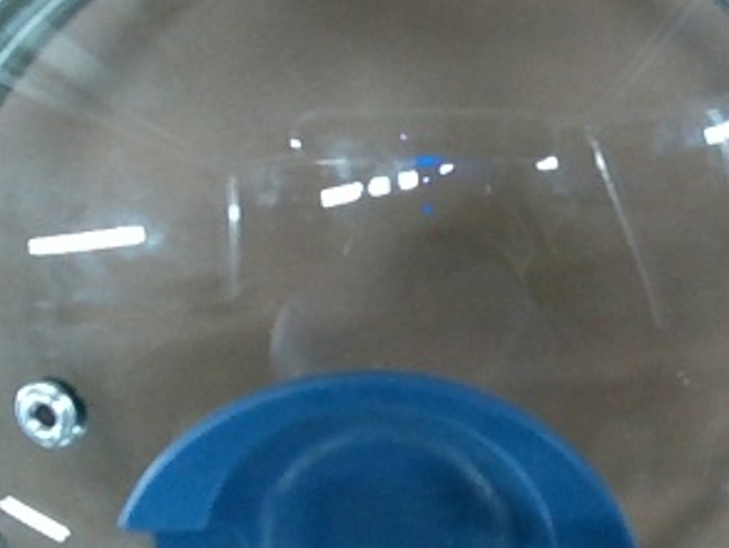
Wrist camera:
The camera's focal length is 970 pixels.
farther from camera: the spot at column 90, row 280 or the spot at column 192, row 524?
spot at column 90, row 280
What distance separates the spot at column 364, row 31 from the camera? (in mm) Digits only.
167
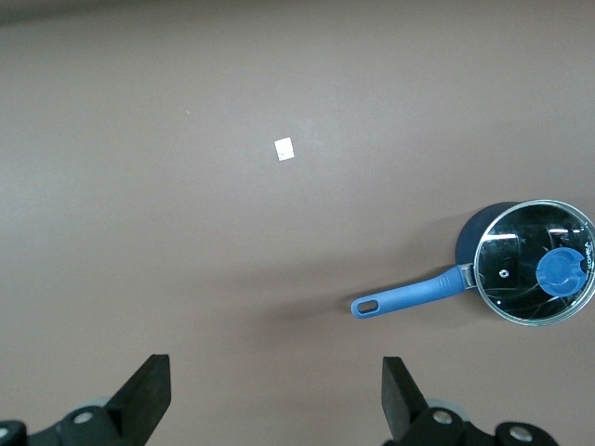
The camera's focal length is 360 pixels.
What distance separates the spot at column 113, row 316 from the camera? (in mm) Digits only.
588
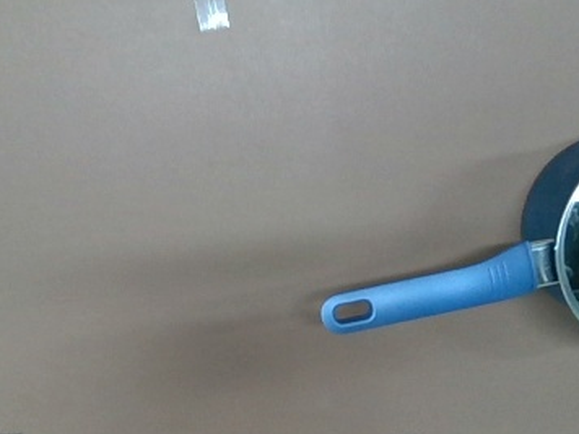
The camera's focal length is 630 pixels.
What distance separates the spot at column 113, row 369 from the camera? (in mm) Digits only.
549
